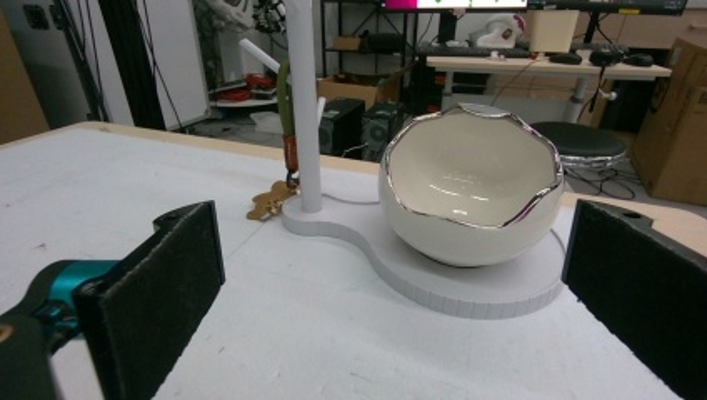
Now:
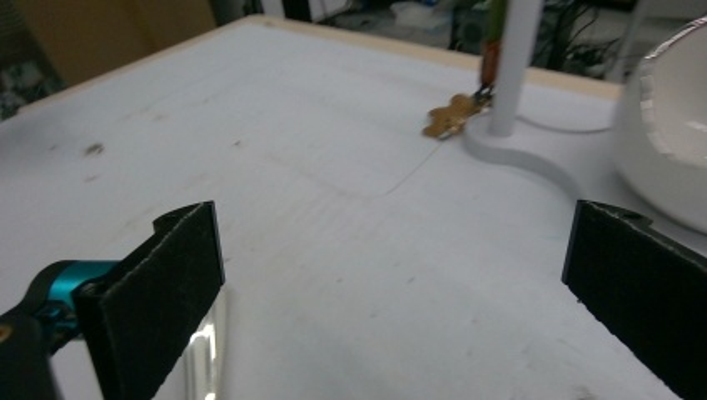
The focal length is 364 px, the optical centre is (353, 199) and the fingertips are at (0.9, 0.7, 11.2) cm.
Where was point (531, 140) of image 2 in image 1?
[336, 213]
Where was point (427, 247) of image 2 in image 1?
[241, 316]
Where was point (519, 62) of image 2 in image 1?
[312, 150]
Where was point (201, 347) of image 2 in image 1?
out of view
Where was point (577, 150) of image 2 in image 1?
[371, 217]
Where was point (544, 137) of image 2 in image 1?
[346, 209]
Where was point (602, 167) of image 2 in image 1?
[386, 227]
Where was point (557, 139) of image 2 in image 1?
[357, 210]
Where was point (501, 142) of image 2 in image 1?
[311, 217]
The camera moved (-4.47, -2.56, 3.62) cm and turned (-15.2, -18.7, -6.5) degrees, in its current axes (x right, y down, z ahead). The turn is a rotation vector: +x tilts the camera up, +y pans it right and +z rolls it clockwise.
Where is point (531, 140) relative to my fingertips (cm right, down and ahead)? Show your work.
Match in image 1: (336, 213)
Lens distortion: small
Without the rotation = (336, 213) rotated by (15.2, 18.7, 6.5) degrees = (463, 118)
Disparity in x = 463 − 531 = -68 px
Pixels from centre = 463 − 353 = 110 px
Depth = (focal length × move right − pixels from centre × move ahead) / disparity = (364 × (-4.47) − 110 × 3.62) / (-68) = (-1627.08 − 398.2) / (-68) = -2025.28 / (-68) = 29.8 cm
Right of the camera = (x − centre x) × depth / focal length = (531 − 353) × 29.8 / 364 = 14.6 cm
Down from the camera = (y − centre y) × depth / focal length = (140 − 199) × 29.8 / 364 = -4.8 cm
From the fingertips = (right, down, depth) − fingertips = (14.6, -4.8, 29.8) − (0.9, 0.7, 11.2) = (13.7, -5.5, 18.6) cm
Between the fingers? no
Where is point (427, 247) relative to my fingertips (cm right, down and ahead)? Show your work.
Match in image 1: (241, 316)
Lens distortion: small
Without the rotation = (241, 316) rotated by (15.2, 18.7, 6.5) degrees = (360, 207)
Disparity in x = 360 − 427 = -67 px
Pixels from centre = 360 − 353 = 7 px
Depth = (focal length × move right − pixels from centre × move ahead) / disparity = (364 × (-4.47) − 7 × 3.62) / (-67) = (-1627.08 − 25.34) / (-67) = -1652.42 / (-67) = 24.7 cm
Right of the camera = (x − centre x) × depth / focal length = (427 − 353) × 24.7 / 364 = 5.0 cm
Down from the camera = (y − centre y) × depth / focal length = (247 − 199) × 24.7 / 364 = 3.3 cm
From the fingertips = (right, down, depth) − fingertips = (5.0, 3.3, 24.7) − (0.9, 0.7, 11.2) = (4.1, 2.6, 13.5) cm
Between the fingers? no
